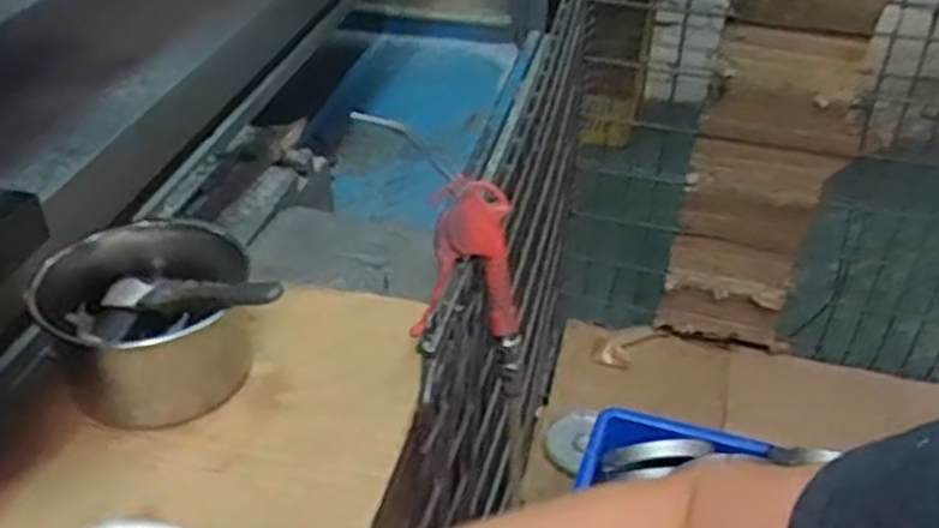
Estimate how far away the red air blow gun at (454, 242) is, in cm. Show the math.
Edge pixels: (492, 183), (493, 335)
True size ~ 11.5 cm
Size in pixels = sqrt((493 - 492)**2 + (335 - 183)**2) = 152 px
Focal length ~ 920 px
Distance from the camera = focal length * true size / size in pixels = 920 * 11.5 / 152 = 69.6 cm
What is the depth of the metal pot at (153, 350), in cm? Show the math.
Edge pixels: (29, 315), (249, 316)
True size ~ 16.2 cm
Size in pixels = sqrt((249 - 29)**2 + (316 - 315)**2) = 220 px
Distance from the camera = focal length * true size / size in pixels = 920 * 16.2 / 220 = 67.7 cm
